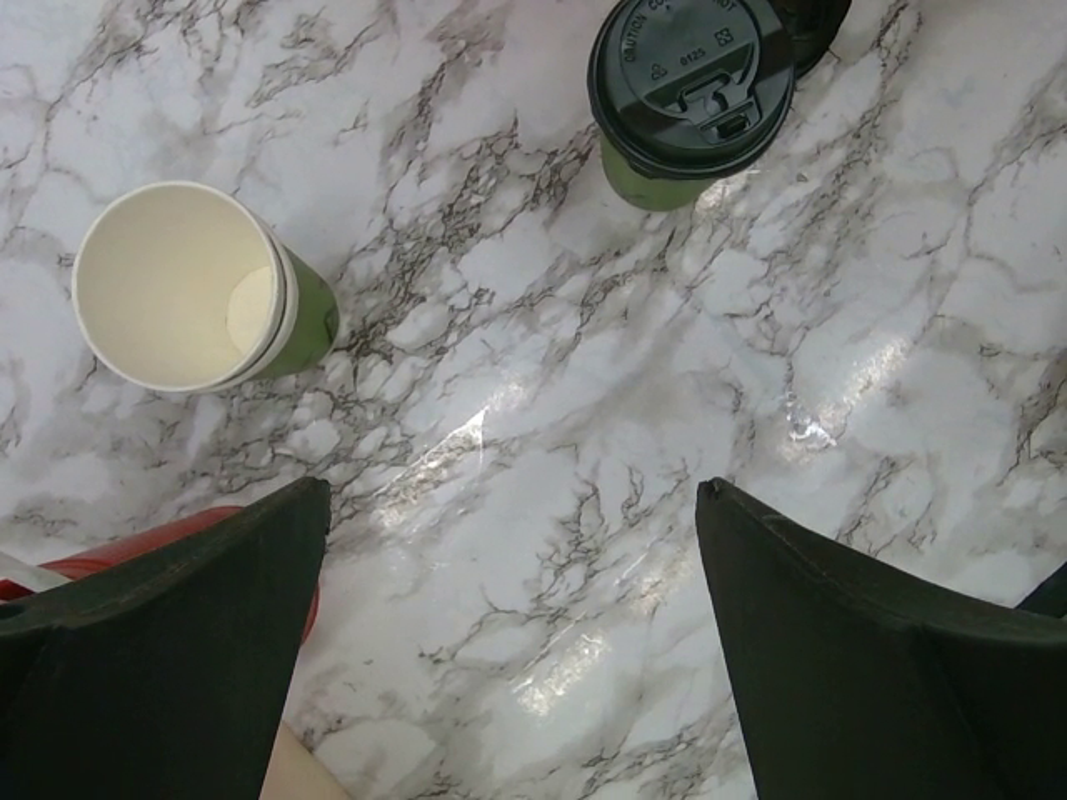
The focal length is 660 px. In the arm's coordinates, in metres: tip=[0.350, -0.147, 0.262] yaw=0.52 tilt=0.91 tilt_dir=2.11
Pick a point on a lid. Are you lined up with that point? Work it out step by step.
Lid: at (691, 75)
Going straight down, the gripper lands at: (541, 454)
Error right in the picture: about 0.068 m
Error up in the picture: about 0.163 m
Picture right, in the arm's axes = (cos(yaw), sin(yaw)) = (cos(0.52), sin(0.52)) = (0.868, 0.497)
Picture up, in the arm's axes = (-sin(yaw), cos(yaw)) = (-0.497, 0.868)
Move = error right * picture right + error up * picture up = 0.068 * (0.868, 0.497) + 0.163 * (-0.497, 0.868) = (-0.022, 0.175) m
Goal = tip + move = (0.350, -0.147) + (-0.022, 0.175) = (0.328, 0.028) m
Length of the move = sqrt((-0.022)^2 + 0.175^2) = 0.176 m
Lined up (within 0.02 m)? 0.176 >= 0.02, so no
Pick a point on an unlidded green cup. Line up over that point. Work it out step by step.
Unlidded green cup: at (194, 300)
Going straight down, the gripper lands at: (541, 454)
Error right in the picture: about -0.179 m
Error up in the picture: about 0.083 m
Picture right, in the arm's axes = (cos(yaw), sin(yaw)) = (cos(0.52), sin(0.52)) = (0.868, 0.497)
Picture up, in the arm's axes = (-sin(yaw), cos(yaw)) = (-0.497, 0.868)
Move = error right * picture right + error up * picture up = -0.179 * (0.868, 0.497) + 0.083 * (-0.497, 0.868) = (-0.197, -0.017) m
Goal = tip + move = (0.350, -0.147) + (-0.197, -0.017) = (0.153, -0.164) m
Length of the move = sqrt((-0.197)^2 + (-0.017)^2) = 0.198 m
Lined up to begin with (within 0.02 m)? 0.198 >= 0.02, so no
